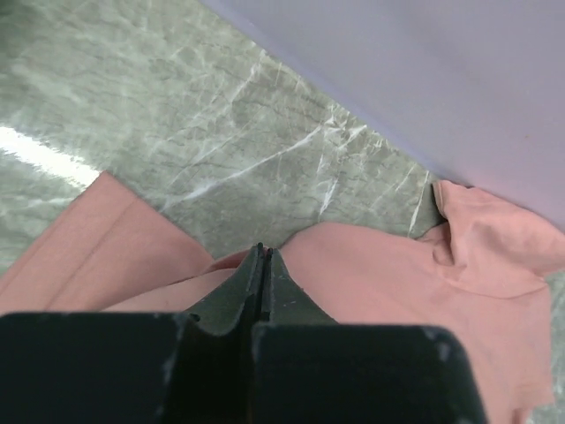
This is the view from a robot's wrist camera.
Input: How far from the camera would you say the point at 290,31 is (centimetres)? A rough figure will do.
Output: 23 cm.
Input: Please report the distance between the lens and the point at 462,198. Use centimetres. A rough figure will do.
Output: 33 cm.
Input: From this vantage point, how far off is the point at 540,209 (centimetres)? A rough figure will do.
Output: 32 cm.
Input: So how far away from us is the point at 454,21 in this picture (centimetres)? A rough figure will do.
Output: 17 cm.
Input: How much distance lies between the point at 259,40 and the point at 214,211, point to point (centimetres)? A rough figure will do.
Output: 13 cm.
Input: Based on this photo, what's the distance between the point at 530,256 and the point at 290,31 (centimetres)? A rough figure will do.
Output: 33 cm.
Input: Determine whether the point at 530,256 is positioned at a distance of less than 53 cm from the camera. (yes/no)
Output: Yes.
